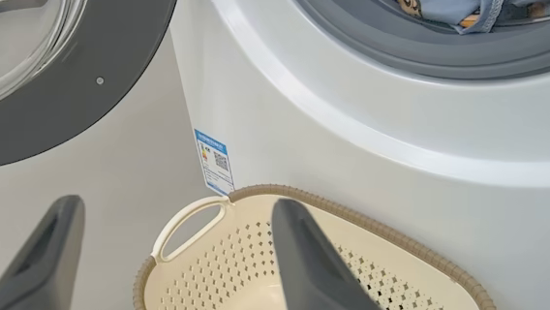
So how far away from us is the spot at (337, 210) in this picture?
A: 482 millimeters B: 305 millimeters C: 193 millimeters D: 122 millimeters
A
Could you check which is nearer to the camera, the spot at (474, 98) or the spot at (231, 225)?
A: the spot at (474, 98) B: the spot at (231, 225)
A
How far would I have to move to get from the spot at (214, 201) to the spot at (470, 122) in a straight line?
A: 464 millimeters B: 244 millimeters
B
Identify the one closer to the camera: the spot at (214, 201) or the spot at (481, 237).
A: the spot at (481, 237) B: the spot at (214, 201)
A
